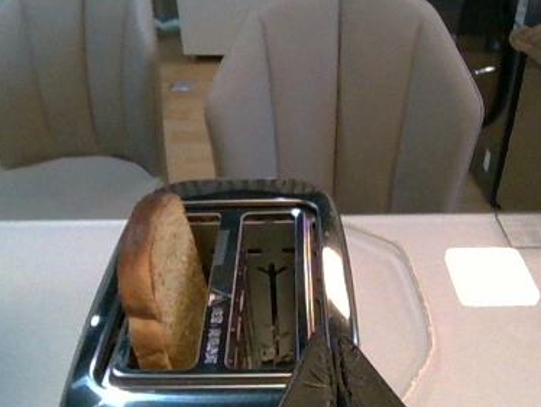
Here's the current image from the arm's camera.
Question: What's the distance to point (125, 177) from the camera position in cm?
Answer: It's 139.3 cm away.

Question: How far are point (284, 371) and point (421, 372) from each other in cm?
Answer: I get 27.9 cm.

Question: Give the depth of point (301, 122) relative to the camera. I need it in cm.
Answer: Point (301, 122) sits about 111.0 cm away.

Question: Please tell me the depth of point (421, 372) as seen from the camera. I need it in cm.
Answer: Point (421, 372) sits about 52.0 cm away.

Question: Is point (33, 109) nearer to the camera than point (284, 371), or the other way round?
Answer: Closer: point (284, 371)

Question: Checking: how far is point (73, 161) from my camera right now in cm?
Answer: Roughly 147.8 cm.

